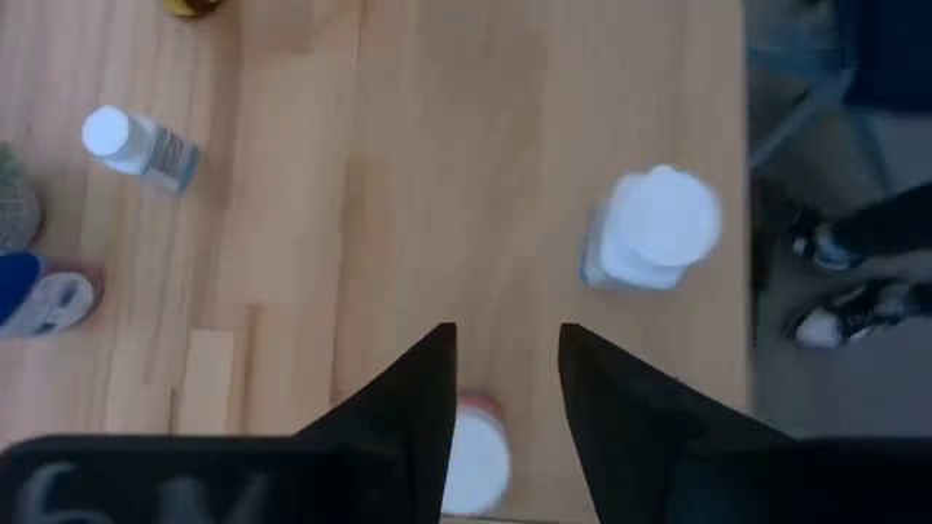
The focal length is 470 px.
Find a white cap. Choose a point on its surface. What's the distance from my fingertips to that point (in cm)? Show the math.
Where the fingertips would meet: at (513, 348), depth: about 11.0 cm
White cap: at (108, 125), depth: about 36.4 cm
Forward = object depth - fingertip depth = 36.4 - 11.0 = 25.4 cm
Right of the fingertips: about -29.2 cm
Down from the fingertips: about -12.9 cm
Total distance = sqrt(forward^2 + right^2 + down^2) = sqrt(25.4^2 + (-29.2)^2 + (-12.9)^2) = 40.8 cm
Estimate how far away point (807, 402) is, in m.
1.126
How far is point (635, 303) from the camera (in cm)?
26.6
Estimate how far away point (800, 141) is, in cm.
122.2
